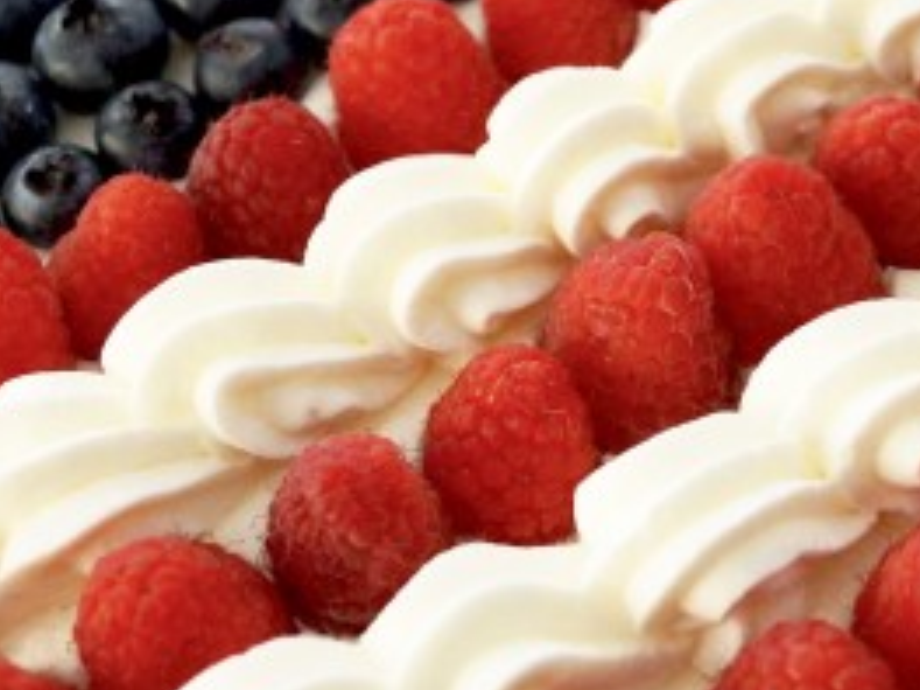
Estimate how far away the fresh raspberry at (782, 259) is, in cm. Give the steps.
Edge pixels: (728, 167), (815, 319)
Real size: about 2.0 cm
Size in pixels = sqrt((815 - 728)^2 + (319 - 167)^2) = 175 px
Focal length: about 2010 px
Depth = focal length * real size / size in pixels = 2010 * 2.0 / 175 = 23.0 cm
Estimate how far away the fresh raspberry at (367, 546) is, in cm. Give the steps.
Edge pixels: (283, 595), (416, 463)
Real size: about 2.0 cm
Size in pixels = sqrt((416 - 283)^2 + (595 - 463)^2) = 187 px
Depth = focal length * real size / size in pixels = 2010 * 2.0 / 187 = 21.5 cm
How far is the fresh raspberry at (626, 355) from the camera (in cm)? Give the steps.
Edge pixels: (604, 245), (681, 424)
Real size: about 2.1 cm
Size in pixels = sqrt((681 - 604)^2 + (424 - 245)^2) = 195 px
Depth = focal length * real size / size in pixels = 2010 * 2.1 / 195 = 21.6 cm
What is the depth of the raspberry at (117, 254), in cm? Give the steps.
Edge pixels: (61, 306), (188, 192)
Real size: about 1.9 cm
Size in pixels = sqrt((188 - 61)^2 + (306 - 192)^2) = 171 px
Depth = focal length * real size / size in pixels = 2010 * 1.9 / 171 = 22.3 cm
